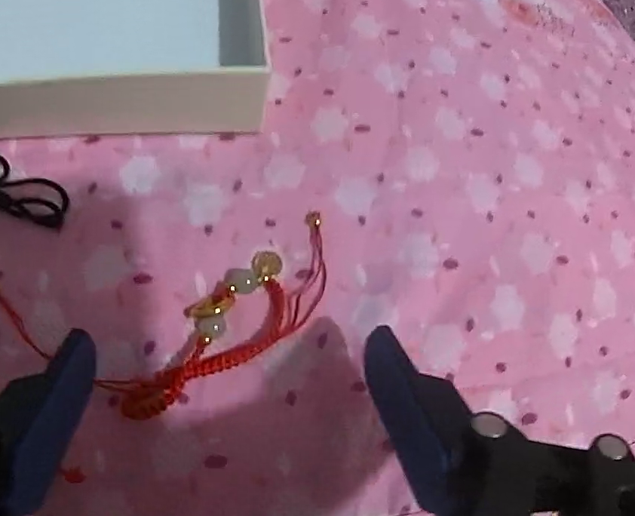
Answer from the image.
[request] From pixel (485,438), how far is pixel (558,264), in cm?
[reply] roughly 11.9 centimetres
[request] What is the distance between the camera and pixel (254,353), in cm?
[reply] Around 13.8 centimetres.
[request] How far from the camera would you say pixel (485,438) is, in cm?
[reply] I'd estimate 7.7 centimetres.
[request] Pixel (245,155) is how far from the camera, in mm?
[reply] 169 millimetres, roughly.
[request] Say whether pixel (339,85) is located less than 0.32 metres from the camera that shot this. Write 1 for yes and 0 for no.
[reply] 1
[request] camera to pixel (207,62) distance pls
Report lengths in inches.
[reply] I'd say 7.3 inches.
